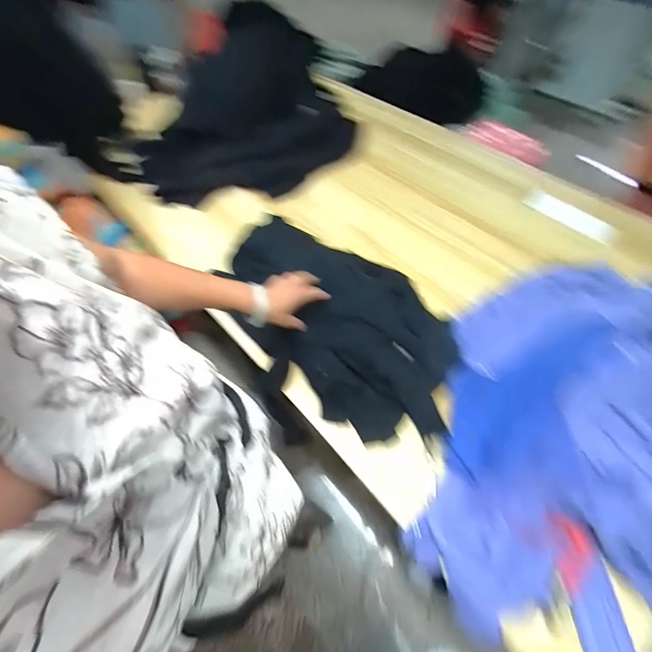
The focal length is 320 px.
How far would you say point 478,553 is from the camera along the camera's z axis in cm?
48.4

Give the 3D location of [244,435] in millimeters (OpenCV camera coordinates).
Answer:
(-95, 127, 373)

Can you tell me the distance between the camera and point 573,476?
0.466m

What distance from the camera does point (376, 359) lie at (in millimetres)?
604

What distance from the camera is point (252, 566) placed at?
357 millimetres

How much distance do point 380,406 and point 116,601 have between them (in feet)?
1.539

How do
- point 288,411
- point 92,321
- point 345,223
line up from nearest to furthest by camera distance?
1. point 92,321
2. point 288,411
3. point 345,223

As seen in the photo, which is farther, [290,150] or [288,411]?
[290,150]

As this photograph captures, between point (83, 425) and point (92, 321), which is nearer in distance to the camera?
point (83, 425)

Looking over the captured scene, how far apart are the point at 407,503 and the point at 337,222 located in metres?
0.708

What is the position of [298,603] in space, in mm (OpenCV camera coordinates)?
(-89, 885, 1021)

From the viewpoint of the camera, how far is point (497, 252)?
0.820 meters

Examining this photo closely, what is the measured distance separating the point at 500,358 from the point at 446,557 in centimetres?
34.5

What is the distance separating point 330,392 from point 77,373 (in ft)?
1.476

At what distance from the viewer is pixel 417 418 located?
594 mm

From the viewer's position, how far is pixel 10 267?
0.180 m

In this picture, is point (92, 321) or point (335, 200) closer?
point (92, 321)

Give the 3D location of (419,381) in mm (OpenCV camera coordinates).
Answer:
(177, 106, 606)

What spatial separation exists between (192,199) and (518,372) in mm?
972

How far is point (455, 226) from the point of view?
89.1 cm

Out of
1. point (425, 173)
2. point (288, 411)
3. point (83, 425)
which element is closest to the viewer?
point (83, 425)

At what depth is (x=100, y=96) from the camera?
114.5 centimetres

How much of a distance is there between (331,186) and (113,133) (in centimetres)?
85.2
